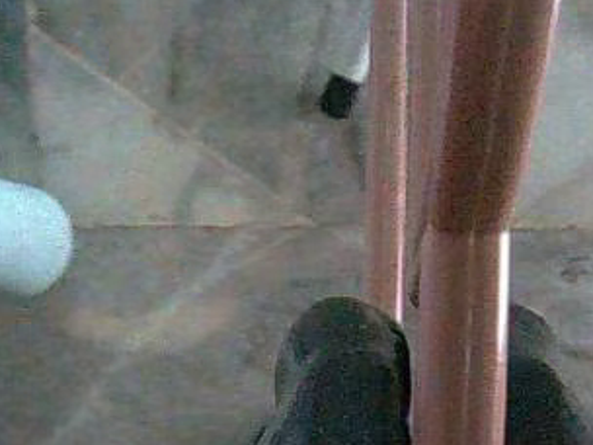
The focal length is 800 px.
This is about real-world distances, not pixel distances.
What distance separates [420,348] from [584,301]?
60.3cm

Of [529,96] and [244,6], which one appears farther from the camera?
[244,6]

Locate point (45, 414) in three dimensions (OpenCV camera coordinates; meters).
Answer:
(-0.192, 0.149, 0.615)

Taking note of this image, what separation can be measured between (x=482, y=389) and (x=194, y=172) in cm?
58.7

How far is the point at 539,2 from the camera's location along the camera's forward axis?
0.181ft

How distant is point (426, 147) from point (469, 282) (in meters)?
0.012

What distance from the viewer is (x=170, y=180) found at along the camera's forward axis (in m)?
0.636

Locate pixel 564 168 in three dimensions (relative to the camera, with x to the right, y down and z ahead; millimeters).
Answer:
(219, -43, 632)

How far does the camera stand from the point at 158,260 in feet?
2.061

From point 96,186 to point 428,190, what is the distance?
599mm

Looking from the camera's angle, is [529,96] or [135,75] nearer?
[529,96]

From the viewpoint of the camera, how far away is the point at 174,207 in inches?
24.92

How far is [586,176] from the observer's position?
2.071ft

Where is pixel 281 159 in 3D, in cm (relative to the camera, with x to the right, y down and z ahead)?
(-1.0, -4.9, 63.6)

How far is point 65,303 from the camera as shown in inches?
24.63

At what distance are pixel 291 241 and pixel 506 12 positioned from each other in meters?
0.574

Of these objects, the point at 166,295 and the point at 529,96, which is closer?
the point at 529,96

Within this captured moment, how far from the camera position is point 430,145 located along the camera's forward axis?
6.1 cm

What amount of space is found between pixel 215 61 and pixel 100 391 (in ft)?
0.896

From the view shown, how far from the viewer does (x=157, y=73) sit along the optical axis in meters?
0.645

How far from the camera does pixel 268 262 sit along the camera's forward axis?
0.626 m
